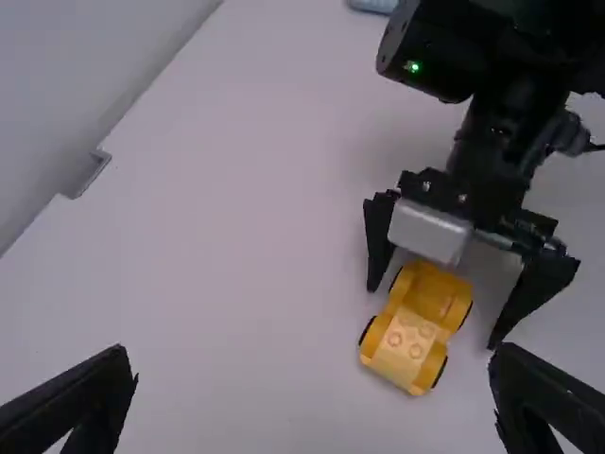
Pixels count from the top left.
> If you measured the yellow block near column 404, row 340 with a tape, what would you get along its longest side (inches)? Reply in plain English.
Physically, the yellow block near column 404, row 340 is about 3.6 in in length.
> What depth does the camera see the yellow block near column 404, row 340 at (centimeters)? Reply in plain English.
The range from the camera to the yellow block near column 404, row 340 is 25.7 cm.
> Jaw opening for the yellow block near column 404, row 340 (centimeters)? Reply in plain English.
From the image, the width of the yellow block near column 404, row 340 is estimated at 4.9 cm.
